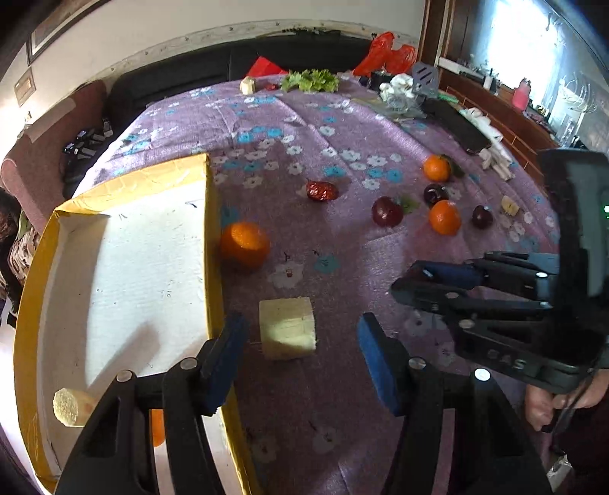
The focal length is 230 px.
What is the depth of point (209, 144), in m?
0.273
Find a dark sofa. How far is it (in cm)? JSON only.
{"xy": [183, 72], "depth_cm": 91.0}
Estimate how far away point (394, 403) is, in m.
0.062
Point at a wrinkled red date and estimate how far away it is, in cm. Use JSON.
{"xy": [322, 190], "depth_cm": 21.2}
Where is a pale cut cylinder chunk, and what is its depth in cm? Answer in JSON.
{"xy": [287, 329], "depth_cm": 12.1}
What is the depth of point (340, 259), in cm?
18.5
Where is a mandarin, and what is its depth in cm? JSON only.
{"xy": [244, 244], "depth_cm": 15.0}
